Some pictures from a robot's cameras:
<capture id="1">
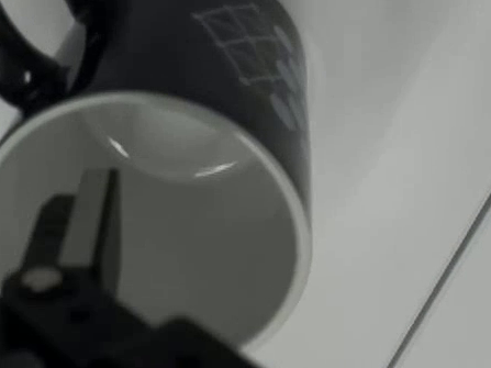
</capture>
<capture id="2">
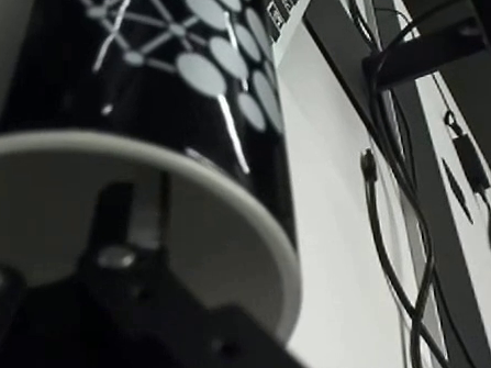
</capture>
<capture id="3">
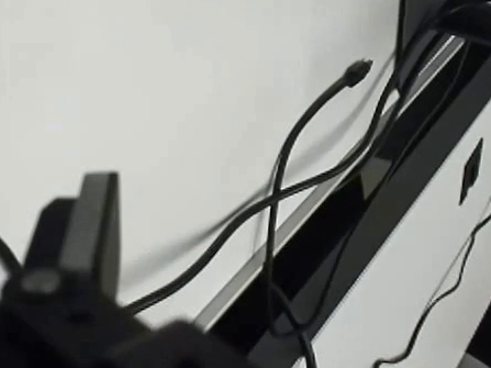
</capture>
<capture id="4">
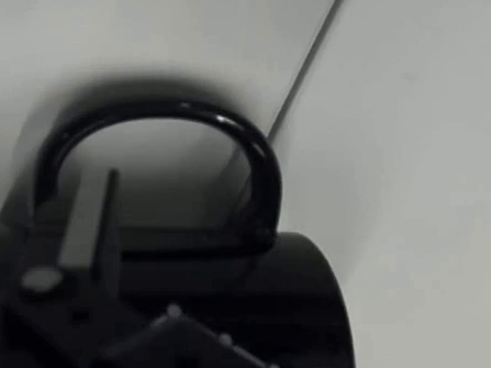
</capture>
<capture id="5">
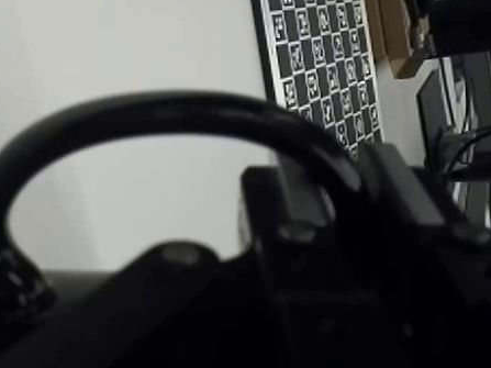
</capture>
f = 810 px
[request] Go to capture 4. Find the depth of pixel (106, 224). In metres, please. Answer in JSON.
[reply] {"result_m": 0.134}
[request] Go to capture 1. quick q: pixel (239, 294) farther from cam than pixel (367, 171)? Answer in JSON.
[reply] {"result": false}
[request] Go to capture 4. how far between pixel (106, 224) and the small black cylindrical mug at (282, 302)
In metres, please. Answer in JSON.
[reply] {"result_m": 0.106}
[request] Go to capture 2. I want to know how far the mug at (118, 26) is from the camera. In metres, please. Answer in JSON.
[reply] {"result_m": 0.139}
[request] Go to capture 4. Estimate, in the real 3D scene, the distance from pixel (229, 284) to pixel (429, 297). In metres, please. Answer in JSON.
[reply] {"result_m": 0.135}
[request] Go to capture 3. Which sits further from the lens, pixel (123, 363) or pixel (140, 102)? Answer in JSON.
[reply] {"result": "pixel (140, 102)"}
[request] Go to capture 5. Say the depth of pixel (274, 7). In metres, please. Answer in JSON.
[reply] {"result_m": 0.493}
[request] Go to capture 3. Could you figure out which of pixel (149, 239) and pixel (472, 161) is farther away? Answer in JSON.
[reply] {"result": "pixel (472, 161)"}
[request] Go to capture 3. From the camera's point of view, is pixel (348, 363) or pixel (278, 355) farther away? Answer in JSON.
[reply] {"result": "pixel (348, 363)"}
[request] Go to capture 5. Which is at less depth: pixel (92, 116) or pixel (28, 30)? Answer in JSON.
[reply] {"result": "pixel (92, 116)"}
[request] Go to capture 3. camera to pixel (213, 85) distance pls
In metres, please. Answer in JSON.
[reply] {"result_m": 0.492}
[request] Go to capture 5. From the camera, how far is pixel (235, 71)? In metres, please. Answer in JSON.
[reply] {"result_m": 0.432}
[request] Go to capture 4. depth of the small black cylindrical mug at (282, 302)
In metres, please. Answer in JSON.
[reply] {"result_m": 0.232}
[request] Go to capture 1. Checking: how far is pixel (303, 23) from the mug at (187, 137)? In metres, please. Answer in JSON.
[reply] {"result_m": 0.061}
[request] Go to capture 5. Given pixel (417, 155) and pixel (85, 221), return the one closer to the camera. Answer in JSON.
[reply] {"result": "pixel (85, 221)"}
